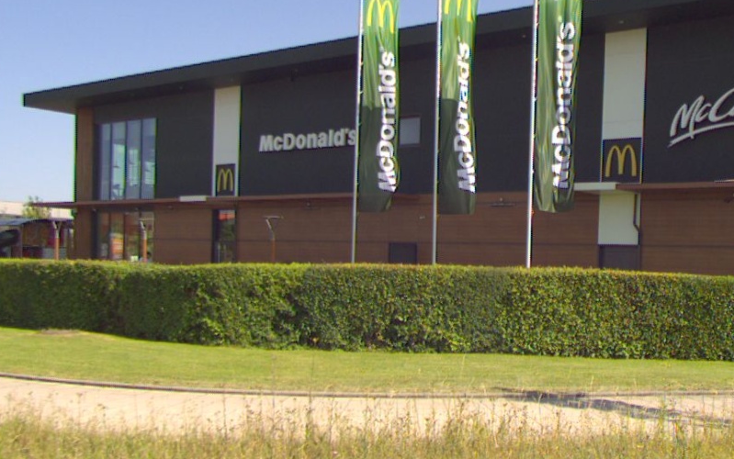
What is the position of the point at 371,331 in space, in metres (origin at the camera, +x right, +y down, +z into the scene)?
(0.10, 1.85, 17.09)

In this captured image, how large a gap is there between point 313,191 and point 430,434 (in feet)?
93.6

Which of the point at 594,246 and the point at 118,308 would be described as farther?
the point at 594,246

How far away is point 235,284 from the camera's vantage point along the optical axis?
56.2ft

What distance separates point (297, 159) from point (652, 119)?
15.3 m

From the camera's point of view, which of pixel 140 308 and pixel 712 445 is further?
pixel 140 308

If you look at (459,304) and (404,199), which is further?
(404,199)

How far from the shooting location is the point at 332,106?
3565 centimetres

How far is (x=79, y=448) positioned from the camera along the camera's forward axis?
8.06m

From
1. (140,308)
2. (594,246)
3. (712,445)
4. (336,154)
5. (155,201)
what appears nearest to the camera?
(712,445)

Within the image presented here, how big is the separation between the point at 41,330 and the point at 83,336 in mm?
881

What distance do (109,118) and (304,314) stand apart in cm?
3163

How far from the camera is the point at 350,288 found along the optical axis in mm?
16858

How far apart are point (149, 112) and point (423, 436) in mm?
38279

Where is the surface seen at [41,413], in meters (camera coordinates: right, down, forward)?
(-3.00, 1.66, 8.80)

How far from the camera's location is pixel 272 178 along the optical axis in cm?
3777

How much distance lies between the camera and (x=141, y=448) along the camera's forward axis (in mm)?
7575

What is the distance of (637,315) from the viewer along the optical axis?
16.7 metres

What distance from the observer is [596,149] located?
27746 millimetres

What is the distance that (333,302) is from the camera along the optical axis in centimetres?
1694

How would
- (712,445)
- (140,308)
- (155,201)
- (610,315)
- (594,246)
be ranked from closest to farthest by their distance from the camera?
1. (712,445)
2. (610,315)
3. (140,308)
4. (594,246)
5. (155,201)

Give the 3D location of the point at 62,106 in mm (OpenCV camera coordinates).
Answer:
(-14947, -5845, 48080)

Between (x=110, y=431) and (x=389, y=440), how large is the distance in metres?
2.45
